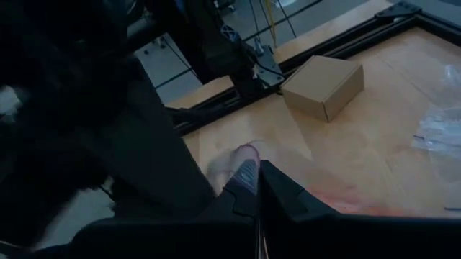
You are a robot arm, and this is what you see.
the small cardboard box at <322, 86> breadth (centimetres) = 11.9
